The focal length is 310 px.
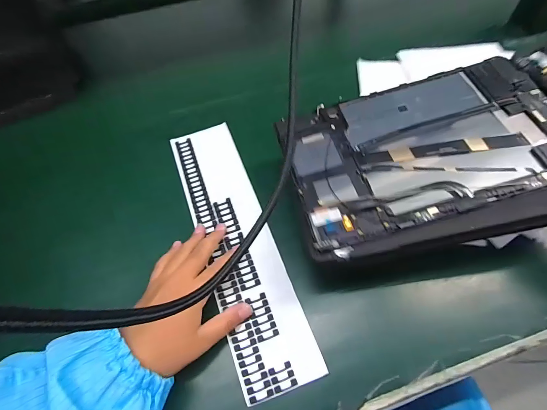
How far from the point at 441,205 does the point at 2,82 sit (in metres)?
0.548

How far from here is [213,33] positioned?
2.704 feet

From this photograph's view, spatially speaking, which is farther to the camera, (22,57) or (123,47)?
(123,47)

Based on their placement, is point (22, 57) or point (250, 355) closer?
point (250, 355)

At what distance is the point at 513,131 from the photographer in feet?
0.868

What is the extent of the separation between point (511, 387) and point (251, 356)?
0.703 m

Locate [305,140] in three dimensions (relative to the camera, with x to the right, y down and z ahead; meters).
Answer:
(0.031, -0.061, 0.299)

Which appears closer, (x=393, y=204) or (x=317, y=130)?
(x=393, y=204)

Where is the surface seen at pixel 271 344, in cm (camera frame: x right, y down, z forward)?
(-0.1, 12.1, 26.4)

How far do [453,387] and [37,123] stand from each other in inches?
27.29

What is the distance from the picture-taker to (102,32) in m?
0.732

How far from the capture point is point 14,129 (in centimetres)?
46.5

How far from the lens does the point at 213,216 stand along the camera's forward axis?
13.15 inches

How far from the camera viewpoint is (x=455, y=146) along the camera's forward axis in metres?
0.264

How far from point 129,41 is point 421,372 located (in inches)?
33.92

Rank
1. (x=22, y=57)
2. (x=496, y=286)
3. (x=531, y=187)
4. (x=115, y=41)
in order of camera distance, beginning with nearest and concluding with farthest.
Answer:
(x=531, y=187), (x=496, y=286), (x=22, y=57), (x=115, y=41)

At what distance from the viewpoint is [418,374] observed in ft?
0.778

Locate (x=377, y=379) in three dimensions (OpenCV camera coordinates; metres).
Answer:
(0.085, 0.142, 0.241)

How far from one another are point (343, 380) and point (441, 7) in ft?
2.495

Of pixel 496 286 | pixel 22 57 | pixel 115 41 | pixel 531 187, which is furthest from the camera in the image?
pixel 115 41

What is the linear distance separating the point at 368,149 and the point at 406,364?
0.185 m

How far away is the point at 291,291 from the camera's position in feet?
0.933

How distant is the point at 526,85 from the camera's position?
0.283 meters
